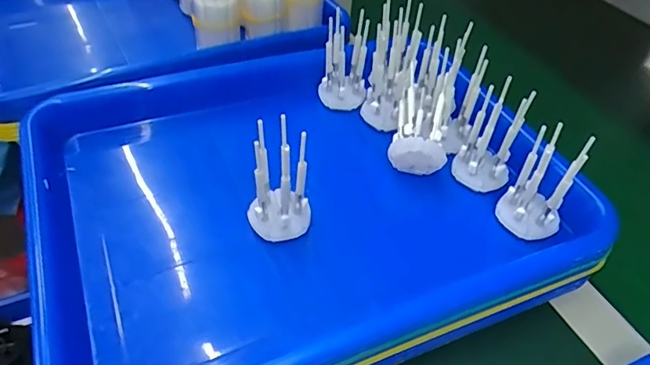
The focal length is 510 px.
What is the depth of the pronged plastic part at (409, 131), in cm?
36.2
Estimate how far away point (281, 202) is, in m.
0.285
